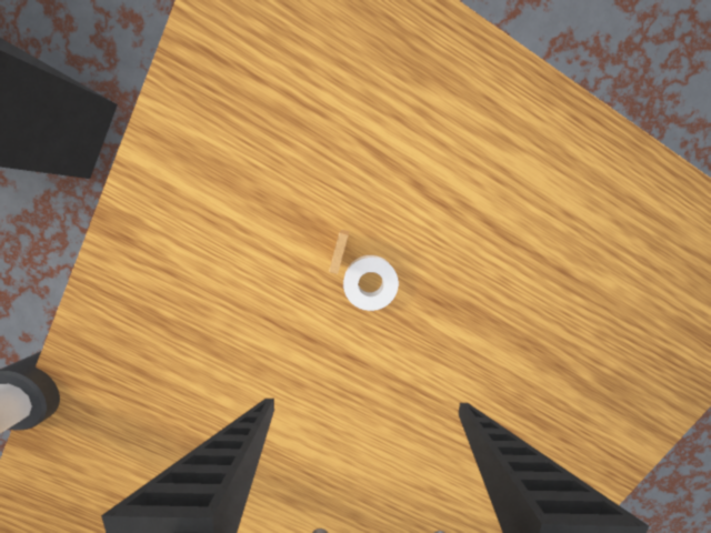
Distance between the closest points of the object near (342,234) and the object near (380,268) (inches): 0.4 inches
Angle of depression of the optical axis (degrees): 79 degrees
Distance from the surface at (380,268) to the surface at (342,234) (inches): 3.0 inches
